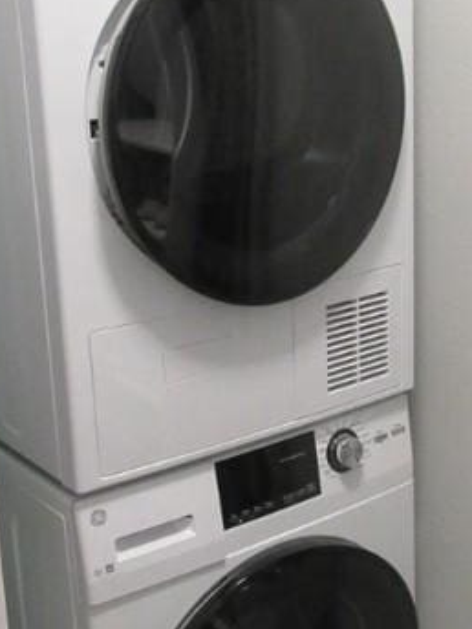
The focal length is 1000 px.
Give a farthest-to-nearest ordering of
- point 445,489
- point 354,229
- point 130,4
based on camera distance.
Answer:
point 445,489 → point 354,229 → point 130,4

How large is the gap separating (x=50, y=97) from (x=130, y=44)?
12cm

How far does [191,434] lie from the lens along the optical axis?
1392 mm

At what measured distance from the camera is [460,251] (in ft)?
5.34

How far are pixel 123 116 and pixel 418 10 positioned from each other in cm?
65

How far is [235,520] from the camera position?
1.46 m

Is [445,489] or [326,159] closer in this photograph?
[326,159]

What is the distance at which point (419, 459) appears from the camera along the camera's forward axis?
179cm

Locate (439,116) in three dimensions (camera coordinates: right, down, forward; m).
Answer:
(0.33, -0.32, 1.62)

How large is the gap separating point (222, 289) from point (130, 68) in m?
0.31

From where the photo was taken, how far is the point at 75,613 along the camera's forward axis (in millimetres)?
1371

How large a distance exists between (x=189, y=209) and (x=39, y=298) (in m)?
0.23

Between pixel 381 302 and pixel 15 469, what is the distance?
614 millimetres

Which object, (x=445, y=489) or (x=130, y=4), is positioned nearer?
(x=130, y=4)

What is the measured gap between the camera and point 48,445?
1.35 meters

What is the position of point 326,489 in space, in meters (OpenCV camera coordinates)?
(0.14, 0.27, 1.56)

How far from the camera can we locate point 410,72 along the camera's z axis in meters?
1.52

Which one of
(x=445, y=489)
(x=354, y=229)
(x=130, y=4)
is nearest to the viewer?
(x=130, y=4)

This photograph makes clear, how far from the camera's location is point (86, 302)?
127cm

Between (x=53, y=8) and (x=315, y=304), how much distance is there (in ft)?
1.88

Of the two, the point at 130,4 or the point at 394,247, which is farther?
the point at 394,247

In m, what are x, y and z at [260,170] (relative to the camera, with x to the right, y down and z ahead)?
(0.03, -0.19, 1.34)

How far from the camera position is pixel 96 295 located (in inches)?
50.2
